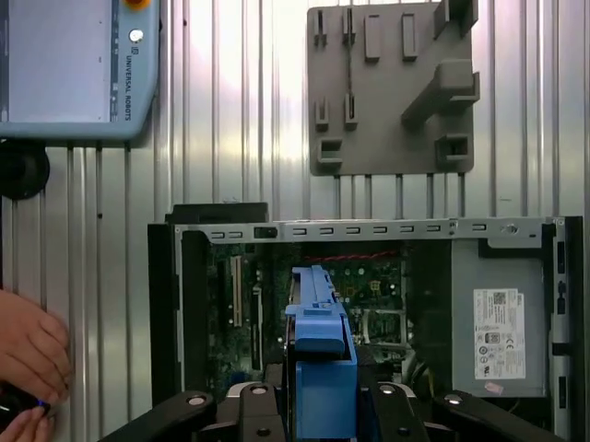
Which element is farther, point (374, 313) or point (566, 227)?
point (374, 313)

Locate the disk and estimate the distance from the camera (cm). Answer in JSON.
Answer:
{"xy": [318, 360], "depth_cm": 13.1}

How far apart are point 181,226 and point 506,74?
444 mm

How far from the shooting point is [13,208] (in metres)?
0.498

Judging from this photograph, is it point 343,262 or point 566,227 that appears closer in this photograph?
point 566,227

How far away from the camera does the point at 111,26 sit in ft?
1.471

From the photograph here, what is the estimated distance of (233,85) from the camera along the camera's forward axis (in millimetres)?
478

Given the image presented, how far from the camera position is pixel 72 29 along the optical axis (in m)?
0.452

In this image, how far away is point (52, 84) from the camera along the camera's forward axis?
0.457 m

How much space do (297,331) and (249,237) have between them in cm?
17.8

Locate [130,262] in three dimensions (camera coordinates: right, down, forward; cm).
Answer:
(-21.9, 4.9, 49.0)

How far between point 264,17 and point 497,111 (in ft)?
1.070

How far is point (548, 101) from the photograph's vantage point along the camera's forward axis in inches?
18.12

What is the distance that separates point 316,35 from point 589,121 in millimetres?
362

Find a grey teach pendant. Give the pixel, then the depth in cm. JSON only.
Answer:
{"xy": [74, 65], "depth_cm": 45.4}

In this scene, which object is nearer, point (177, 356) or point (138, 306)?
point (177, 356)

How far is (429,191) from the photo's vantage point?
469 mm

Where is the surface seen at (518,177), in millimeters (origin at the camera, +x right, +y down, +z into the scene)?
(287, -63, 462)

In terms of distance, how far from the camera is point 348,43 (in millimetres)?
456
